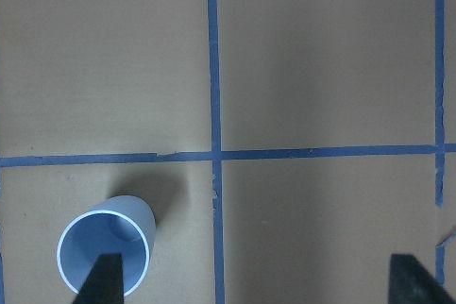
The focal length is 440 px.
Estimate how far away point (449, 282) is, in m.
0.477
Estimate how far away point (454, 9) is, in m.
0.464
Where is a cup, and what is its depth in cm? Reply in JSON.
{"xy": [118, 226], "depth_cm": 47.4}
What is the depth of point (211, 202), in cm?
47.4
